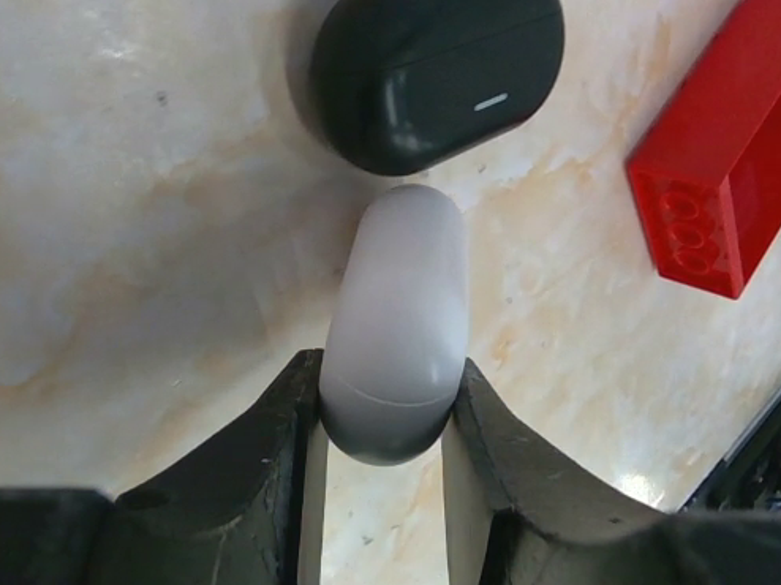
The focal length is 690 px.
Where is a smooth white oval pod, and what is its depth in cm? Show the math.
Position in the image: (399, 299)
Edge pixels: (336, 309), (467, 343)
Span in the image = sqrt((467 - 336)**2 + (343 - 309)**2) = 135 px
True span ~ 2.3 cm
Depth = focal length * true span / span in the image = 690 * 2.3 / 135 = 11.8 cm
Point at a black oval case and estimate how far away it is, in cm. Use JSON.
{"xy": [438, 59], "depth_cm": 13.2}
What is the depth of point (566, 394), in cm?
25.7
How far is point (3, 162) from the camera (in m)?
0.107
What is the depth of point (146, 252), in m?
0.128
